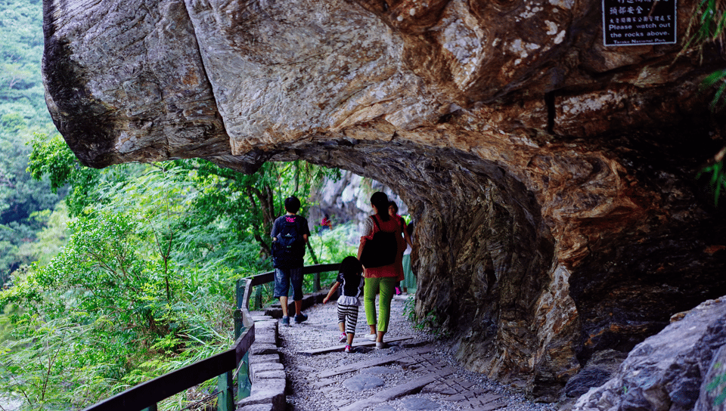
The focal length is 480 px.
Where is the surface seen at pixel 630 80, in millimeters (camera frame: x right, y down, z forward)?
(1947, -911, 3518)

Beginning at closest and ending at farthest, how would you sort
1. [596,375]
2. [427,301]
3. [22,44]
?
[596,375] < [427,301] < [22,44]

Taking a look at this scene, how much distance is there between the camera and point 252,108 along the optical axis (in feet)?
16.2

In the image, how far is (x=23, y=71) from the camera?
39.6m

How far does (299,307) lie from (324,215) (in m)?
19.4

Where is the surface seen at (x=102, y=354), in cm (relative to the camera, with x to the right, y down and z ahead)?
(-413, 237, 765)

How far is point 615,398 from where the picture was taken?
8.34 feet

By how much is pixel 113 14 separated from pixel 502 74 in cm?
377

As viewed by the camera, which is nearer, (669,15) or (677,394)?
(677,394)

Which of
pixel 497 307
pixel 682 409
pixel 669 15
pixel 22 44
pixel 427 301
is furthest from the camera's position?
pixel 22 44

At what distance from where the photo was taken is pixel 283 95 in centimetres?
475

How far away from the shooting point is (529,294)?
4977 mm

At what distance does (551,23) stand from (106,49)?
416 centimetres

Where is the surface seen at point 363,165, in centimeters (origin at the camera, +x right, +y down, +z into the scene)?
(1, -62, 750)

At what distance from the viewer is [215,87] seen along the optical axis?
16.1ft

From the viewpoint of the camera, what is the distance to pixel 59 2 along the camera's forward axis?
504 centimetres

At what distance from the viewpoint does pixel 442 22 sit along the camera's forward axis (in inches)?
137

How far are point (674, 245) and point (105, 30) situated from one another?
5465 millimetres

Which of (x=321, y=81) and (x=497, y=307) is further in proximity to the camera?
(x=497, y=307)

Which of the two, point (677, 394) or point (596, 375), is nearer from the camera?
point (677, 394)

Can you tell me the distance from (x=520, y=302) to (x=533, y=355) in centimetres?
58

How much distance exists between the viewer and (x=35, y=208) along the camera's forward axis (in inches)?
1315

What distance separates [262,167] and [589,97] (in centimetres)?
797
